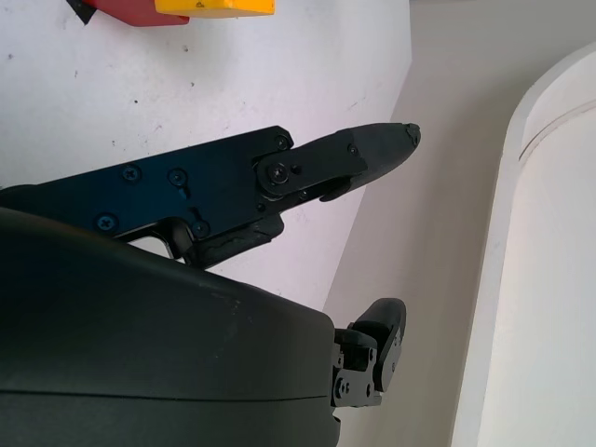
Q1. what is distance of point (445, 41) to the camera
Measure in inches. Answer in a sentence.
A1. It's 44.2 inches away.

Q2. From point (555, 430), how far is point (349, 267), in inches? Tell me briefly.
A2. About 19.0 inches.

Q3. Give an estimate of the distance between point (424, 408) and point (524, 143). Measure in inches. Tell me briefly.
A3. Looks like 29.4 inches.

Q4. farther from camera: point (555, 430) or point (524, 143)? Answer in a sentence.
A4. Point (524, 143) lies farther out.

Q5. What is the distance between the camera and point (487, 433), in inches? Tell me briefly.
A5. Roughly 26.6 inches.

Q6. Along the viewing direction, how far away is point (424, 408), in inches? Answer in a sentence.
A6. The camera is 27.6 inches from point (424, 408).

Q7. How far is point (349, 267) from where the picture was taken, in inches? Answer in a sentence.
A7. The camera is 32.6 inches from point (349, 267).

